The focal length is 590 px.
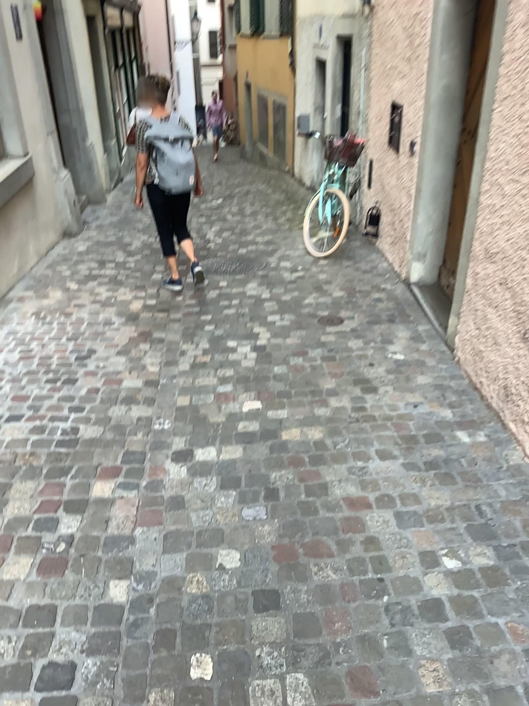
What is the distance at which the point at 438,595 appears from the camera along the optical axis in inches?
73.5

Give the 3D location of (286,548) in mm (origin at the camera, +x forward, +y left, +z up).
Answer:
(2111, -84, -734)

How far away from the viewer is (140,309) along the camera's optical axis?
476 cm

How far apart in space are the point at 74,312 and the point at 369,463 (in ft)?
9.91

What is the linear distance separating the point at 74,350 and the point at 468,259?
2.57 meters

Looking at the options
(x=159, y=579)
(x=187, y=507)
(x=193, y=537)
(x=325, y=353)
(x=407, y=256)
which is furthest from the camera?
(x=407, y=256)

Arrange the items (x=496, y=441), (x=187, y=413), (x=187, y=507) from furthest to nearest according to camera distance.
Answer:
(x=187, y=413) > (x=496, y=441) > (x=187, y=507)

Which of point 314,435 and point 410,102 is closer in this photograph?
point 314,435

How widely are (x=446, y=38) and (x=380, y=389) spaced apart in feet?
7.22

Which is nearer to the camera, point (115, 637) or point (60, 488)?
point (115, 637)

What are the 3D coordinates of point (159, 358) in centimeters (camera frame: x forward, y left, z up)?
(382, 68, -9)

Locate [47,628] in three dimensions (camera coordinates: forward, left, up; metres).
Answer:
(1.80, 0.67, -0.87)

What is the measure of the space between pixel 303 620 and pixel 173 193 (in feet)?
11.7

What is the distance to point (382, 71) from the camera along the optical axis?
14.2 feet

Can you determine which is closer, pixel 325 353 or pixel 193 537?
pixel 193 537

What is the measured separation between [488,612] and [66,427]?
210 cm

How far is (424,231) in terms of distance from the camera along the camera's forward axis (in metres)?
4.14

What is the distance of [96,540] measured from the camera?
2178 mm

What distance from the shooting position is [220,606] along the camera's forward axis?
6.16ft

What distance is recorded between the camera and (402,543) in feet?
6.87

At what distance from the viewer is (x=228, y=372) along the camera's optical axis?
3.60 metres

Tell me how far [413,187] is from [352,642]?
3.23 meters

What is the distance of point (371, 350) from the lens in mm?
3791
